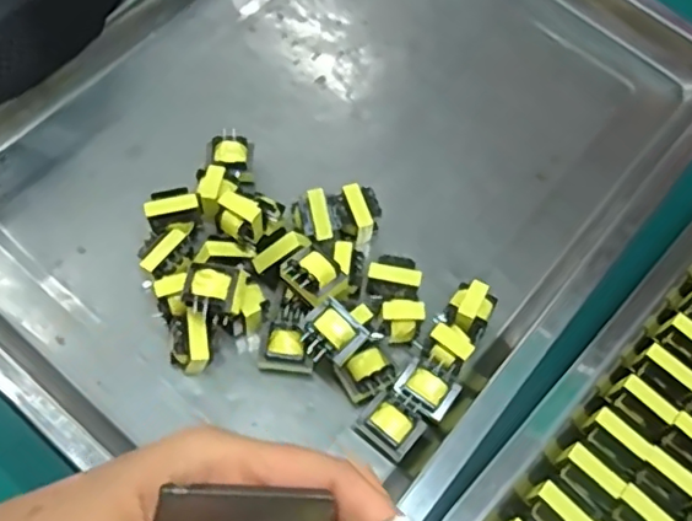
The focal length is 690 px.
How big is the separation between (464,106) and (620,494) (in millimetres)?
221

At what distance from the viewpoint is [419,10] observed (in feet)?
1.387

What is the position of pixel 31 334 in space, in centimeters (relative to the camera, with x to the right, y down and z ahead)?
(-14.2, 3.3, 31.2)

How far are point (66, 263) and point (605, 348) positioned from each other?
0.831 feet

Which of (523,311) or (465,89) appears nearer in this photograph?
(523,311)

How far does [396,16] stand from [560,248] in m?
0.176

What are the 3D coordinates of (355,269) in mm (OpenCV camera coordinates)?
(4, 4, 318)

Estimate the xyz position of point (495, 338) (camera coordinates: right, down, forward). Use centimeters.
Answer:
(7.0, 3.7, 32.4)

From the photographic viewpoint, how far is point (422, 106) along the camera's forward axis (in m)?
0.393

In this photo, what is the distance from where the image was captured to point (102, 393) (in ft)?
1.003

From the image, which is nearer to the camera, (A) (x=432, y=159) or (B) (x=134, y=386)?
(B) (x=134, y=386)

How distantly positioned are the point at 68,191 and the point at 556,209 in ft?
0.822

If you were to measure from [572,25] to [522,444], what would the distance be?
267mm

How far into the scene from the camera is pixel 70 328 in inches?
12.44

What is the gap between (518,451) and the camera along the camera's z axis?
28.5 cm

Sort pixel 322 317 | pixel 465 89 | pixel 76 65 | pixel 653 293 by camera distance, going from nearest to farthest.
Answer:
pixel 322 317, pixel 653 293, pixel 76 65, pixel 465 89

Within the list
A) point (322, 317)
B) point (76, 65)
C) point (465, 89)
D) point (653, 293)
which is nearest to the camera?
point (322, 317)

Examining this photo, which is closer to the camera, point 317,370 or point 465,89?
point 317,370

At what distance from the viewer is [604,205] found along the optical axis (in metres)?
0.359

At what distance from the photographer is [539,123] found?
38.9 cm

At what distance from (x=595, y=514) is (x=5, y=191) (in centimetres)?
30.8

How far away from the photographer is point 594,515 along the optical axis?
10.71 inches

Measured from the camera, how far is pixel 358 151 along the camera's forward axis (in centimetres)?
37.4
